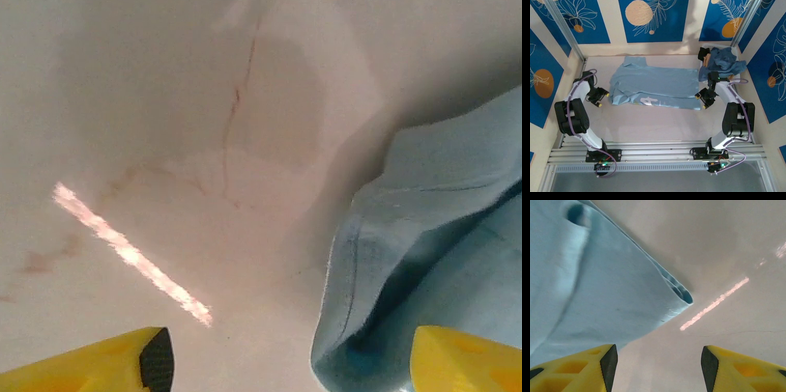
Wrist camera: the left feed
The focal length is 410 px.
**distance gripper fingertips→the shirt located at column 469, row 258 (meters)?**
0.07m.

